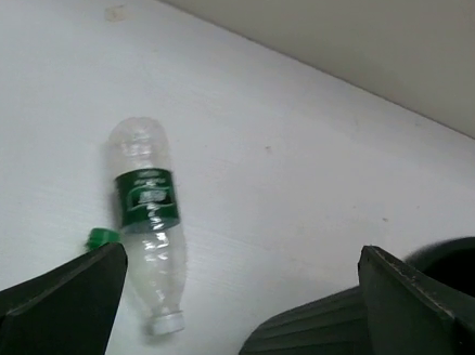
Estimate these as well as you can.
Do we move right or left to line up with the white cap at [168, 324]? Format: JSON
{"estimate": "left"}
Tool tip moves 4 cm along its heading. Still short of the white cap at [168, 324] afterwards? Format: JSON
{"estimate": true}
